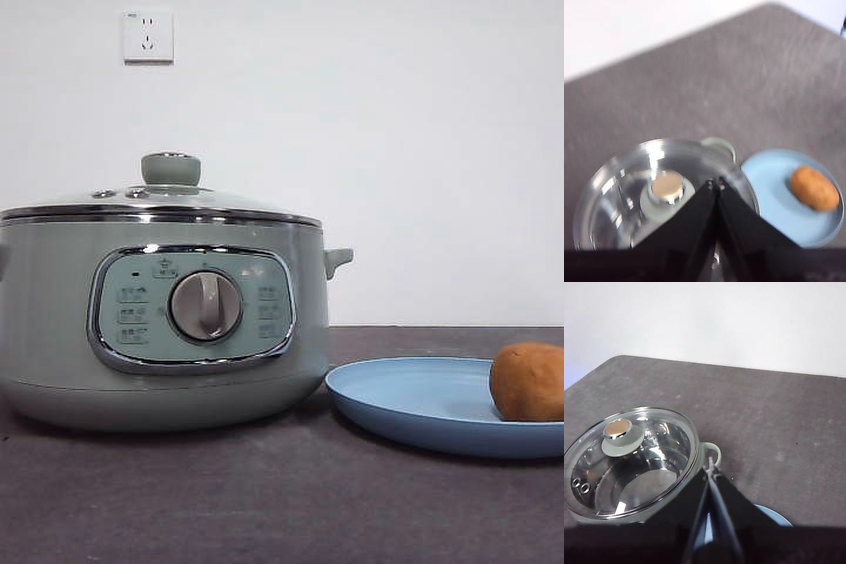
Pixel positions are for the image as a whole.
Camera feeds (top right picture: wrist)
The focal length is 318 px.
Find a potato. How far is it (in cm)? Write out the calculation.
Location: (814, 188)
Opposite edges: (802, 204), (825, 177)
Apparent span = √((825 − 802)² + (204 − 177)²) = 35 px
True span ≈ 6.6 cm
Depth = focal length × true span / apparent span = 318 × 6.6 / 35 = 60.0 cm
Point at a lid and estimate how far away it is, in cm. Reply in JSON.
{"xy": [627, 187], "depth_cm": 47.5}
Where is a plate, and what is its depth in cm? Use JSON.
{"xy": [773, 180], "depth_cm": 63.5}
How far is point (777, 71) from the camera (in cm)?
88.9
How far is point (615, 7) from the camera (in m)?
0.788
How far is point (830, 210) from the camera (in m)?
0.590
